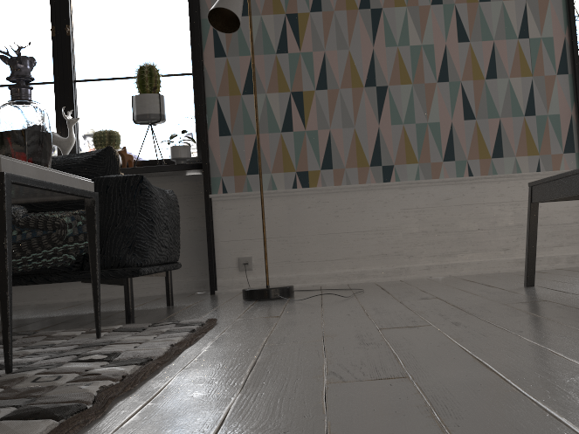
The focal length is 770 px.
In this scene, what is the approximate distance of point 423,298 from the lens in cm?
318

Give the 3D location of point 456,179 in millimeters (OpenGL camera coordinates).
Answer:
(1016, 229, -4643)

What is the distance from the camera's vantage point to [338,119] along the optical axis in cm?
471

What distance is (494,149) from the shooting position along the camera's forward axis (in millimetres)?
4667

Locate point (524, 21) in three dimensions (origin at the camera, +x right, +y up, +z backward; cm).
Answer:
(146, 122, -469)

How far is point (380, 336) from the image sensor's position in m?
2.05

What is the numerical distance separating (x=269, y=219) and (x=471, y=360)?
3.18 meters

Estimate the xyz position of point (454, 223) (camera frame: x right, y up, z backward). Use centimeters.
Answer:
(101, -4, -466)

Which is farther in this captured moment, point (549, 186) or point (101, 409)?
point (549, 186)

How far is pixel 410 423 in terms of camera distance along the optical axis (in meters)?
1.07

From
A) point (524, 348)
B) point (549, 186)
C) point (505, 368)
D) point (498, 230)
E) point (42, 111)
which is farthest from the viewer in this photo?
point (498, 230)

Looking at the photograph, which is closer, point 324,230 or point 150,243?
point 150,243

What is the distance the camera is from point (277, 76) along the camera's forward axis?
4.73m

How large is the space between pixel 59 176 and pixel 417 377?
47.6 inches

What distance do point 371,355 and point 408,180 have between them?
305cm

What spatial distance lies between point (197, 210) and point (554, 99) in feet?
7.73

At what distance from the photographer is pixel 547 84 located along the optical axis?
4.67 metres

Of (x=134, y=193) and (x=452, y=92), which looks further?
(x=452, y=92)

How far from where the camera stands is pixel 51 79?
1429 inches

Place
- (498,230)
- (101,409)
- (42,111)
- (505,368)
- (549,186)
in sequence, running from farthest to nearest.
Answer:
1. (498,230)
2. (549,186)
3. (42,111)
4. (505,368)
5. (101,409)

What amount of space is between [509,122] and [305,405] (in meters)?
3.77

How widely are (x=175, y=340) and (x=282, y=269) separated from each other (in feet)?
8.31

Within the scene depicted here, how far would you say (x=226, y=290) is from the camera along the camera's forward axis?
468 centimetres
